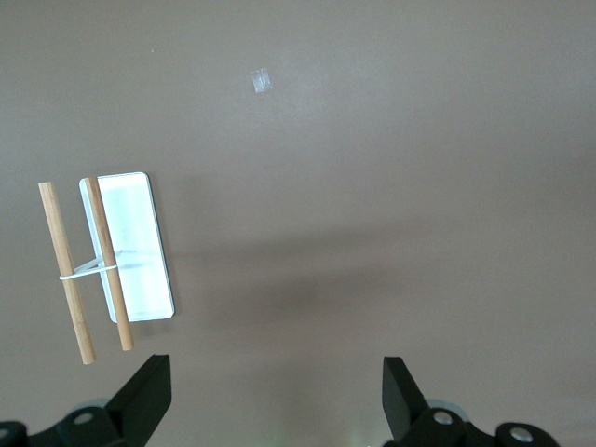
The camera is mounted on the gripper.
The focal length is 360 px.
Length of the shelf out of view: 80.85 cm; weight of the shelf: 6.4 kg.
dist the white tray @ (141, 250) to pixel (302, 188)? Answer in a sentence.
The distance from the white tray @ (141, 250) to pixel (302, 188) is 27.2 cm.
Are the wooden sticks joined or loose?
The two wooden sticks are joined by a white connector.
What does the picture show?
Two black gripper fingers are at the bottom edge of a view of a plain grey-brown surface, with two joined wooden sticks and a white rounded rectangular object on the left and a small clear patch near the top.
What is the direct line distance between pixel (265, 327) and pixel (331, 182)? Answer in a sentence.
As the crow flies, pixel (265, 327) to pixel (331, 182) is 26.0 cm.
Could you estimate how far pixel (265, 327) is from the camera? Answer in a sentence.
Relative to the camera, pixel (265, 327) sits at a depth of 59.5 cm.
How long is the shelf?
The shelf is 80.85 cm long.
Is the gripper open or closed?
The gripper is open.
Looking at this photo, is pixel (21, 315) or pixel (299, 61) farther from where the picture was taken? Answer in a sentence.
Of pixel (21, 315) and pixel (299, 61), the one farther from the camera is pixel (21, 315).
